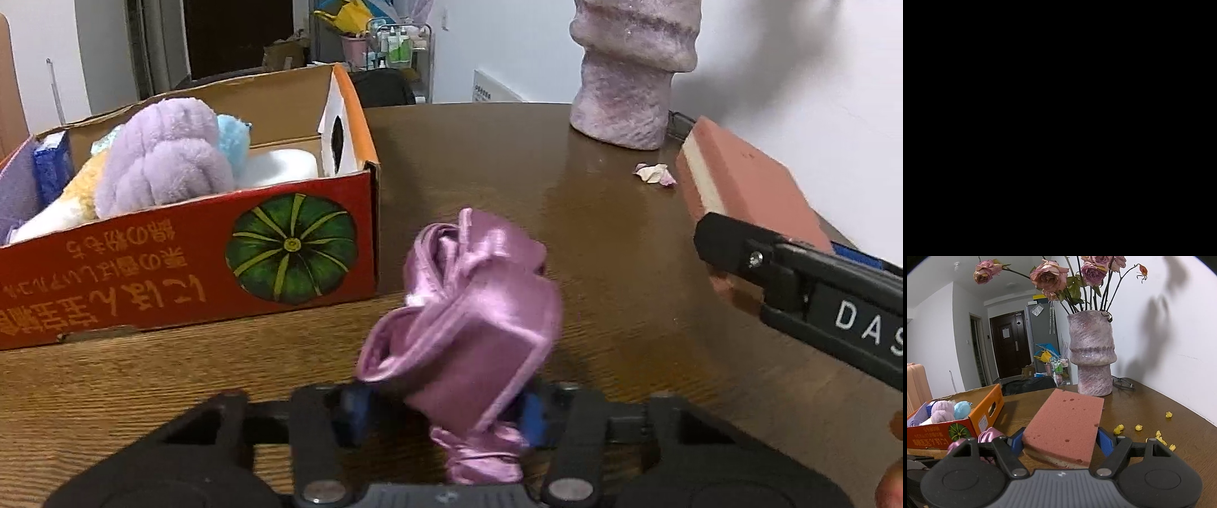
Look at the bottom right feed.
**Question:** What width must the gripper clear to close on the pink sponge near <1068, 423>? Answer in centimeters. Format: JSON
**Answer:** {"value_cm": 6.3}

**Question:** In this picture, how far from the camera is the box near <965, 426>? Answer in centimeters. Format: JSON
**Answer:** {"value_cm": 21.3}

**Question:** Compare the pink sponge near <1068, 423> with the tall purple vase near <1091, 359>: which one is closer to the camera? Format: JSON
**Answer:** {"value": "pink sponge"}

